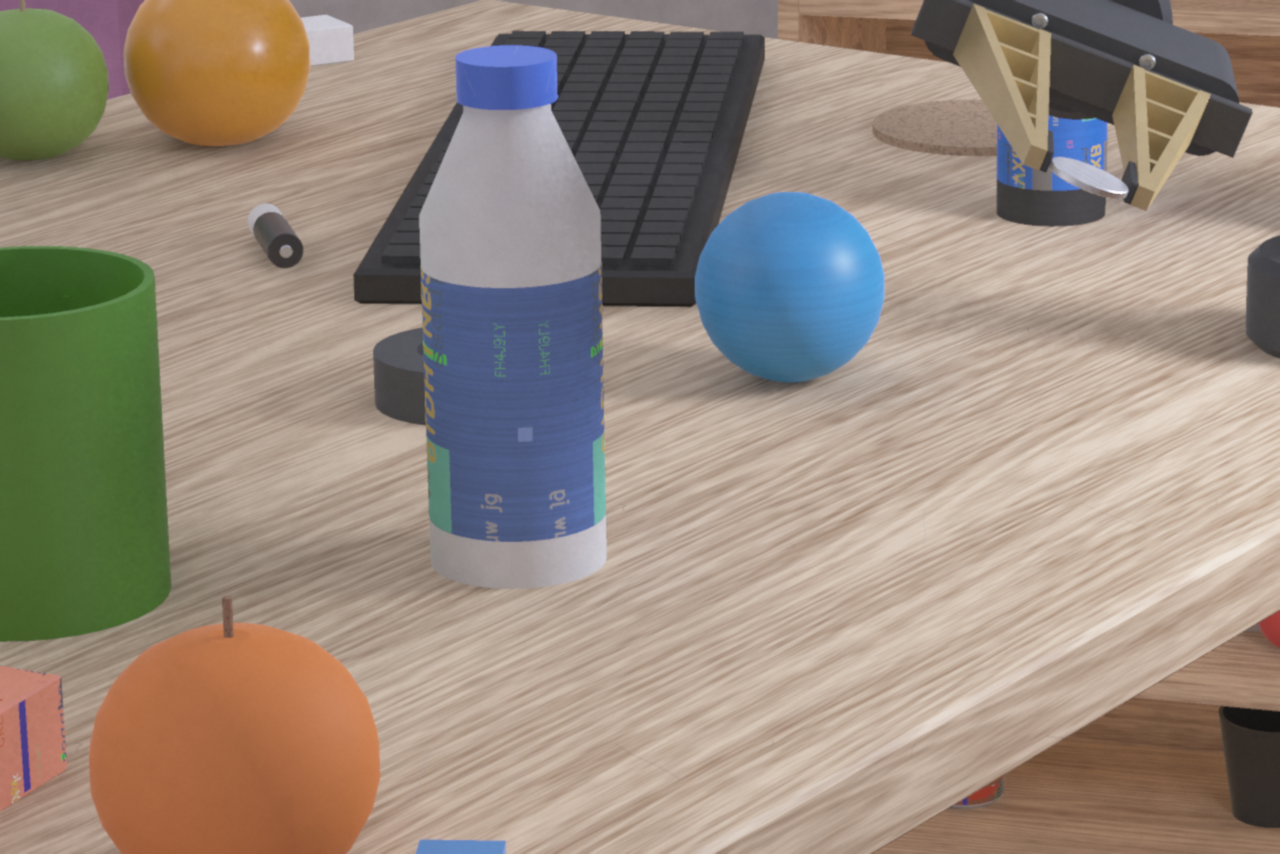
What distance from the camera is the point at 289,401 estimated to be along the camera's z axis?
1384 millimetres

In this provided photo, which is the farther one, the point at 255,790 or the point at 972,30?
the point at 972,30

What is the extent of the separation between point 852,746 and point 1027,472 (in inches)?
9.64

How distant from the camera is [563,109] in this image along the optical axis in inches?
68.36

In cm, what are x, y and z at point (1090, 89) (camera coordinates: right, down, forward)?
(13.2, -9.9, 116.5)

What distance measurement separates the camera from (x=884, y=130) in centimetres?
174.5

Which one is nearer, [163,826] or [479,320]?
[163,826]

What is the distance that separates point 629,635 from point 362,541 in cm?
12.1

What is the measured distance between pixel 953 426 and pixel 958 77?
1.791 feet

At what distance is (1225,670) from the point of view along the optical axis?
2831 mm

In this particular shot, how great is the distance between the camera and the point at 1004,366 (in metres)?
1.412

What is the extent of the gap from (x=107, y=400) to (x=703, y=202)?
48.0 cm

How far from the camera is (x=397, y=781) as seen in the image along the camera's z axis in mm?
1054

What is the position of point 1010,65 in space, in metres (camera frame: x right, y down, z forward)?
(0.106, -0.103, 1.130)

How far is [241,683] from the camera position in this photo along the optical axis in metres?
0.954

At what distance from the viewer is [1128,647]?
1.173m

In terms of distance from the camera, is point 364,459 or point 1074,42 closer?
point 1074,42
